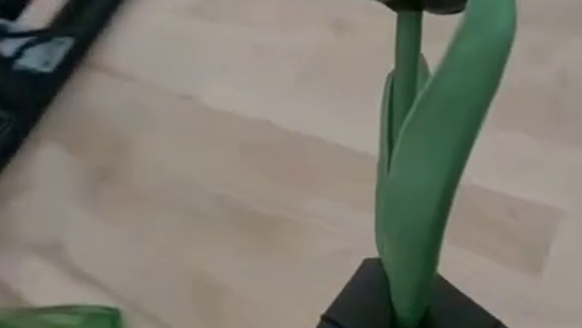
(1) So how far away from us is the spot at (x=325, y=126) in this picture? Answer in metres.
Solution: about 0.416 metres
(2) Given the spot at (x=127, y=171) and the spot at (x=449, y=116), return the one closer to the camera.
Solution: the spot at (x=449, y=116)
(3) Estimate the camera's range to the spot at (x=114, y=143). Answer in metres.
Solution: about 0.525 metres
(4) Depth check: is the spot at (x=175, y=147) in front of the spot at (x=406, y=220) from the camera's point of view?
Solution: no
